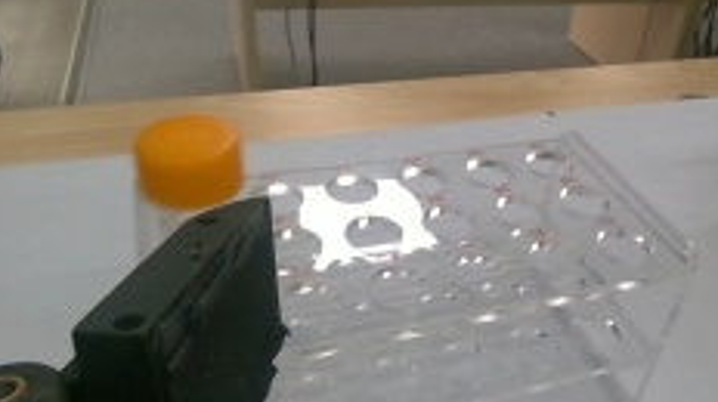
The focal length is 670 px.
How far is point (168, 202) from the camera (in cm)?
13.1
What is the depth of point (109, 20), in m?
2.208
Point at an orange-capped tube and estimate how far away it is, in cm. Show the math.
Position in the image: (193, 168)
Endpoints: (138, 187), (240, 184)
Size in the image = √((240 - 138)² + (187 - 184)²) = 102 px
Real size ≈ 1.9 cm
Depth = focal length · real size / size in the image = 670 · 1.9 / 102 = 12.5 cm
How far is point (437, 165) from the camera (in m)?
0.231
